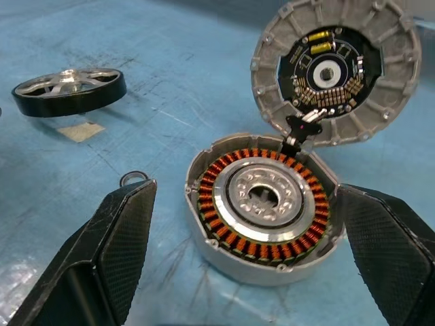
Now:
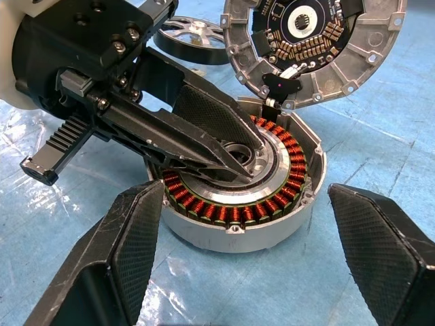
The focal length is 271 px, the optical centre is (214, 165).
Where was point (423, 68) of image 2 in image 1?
hidden
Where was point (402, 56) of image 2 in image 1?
hidden
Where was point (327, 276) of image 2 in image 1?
out of view
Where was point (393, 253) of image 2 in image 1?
on the gripper
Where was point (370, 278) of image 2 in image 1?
on the gripper
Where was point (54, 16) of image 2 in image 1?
out of view
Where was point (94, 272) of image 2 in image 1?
on the gripper
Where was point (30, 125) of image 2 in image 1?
out of view
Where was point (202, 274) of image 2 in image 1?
out of view
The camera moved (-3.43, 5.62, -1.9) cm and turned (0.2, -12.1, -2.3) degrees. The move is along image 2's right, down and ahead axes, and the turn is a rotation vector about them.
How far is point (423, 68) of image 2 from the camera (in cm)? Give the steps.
In image 1: hidden, so can't triangulate
Depth by eye ≈ 24.5 cm
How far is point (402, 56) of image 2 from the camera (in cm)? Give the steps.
In image 1: hidden, so can't triangulate
Depth by eye ≈ 26.2 cm
